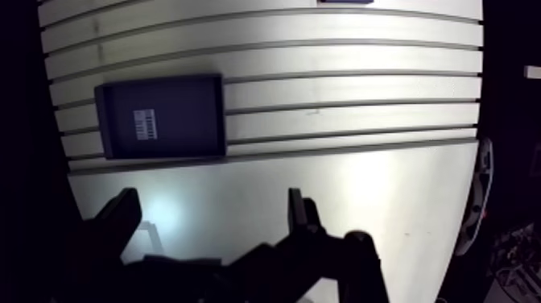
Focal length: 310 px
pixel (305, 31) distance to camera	44 cm
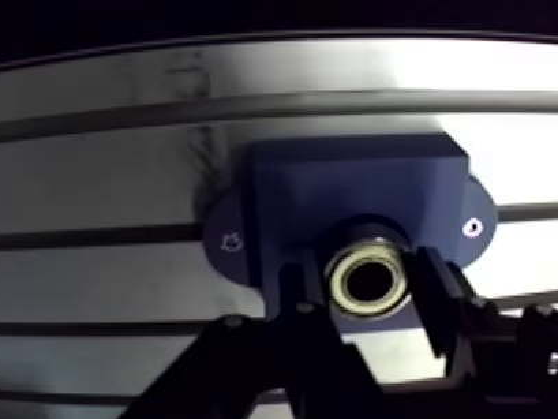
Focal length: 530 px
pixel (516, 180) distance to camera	20 cm
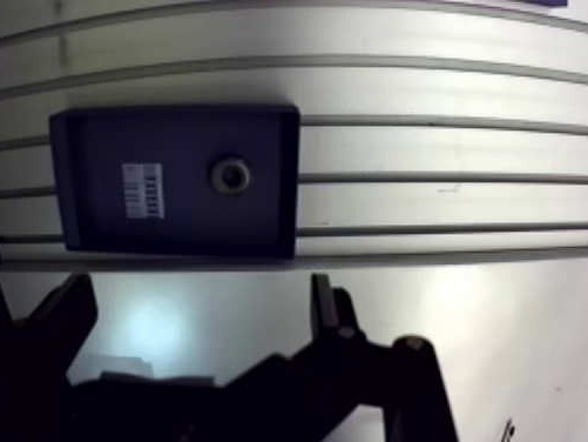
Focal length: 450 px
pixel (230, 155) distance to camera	37 cm
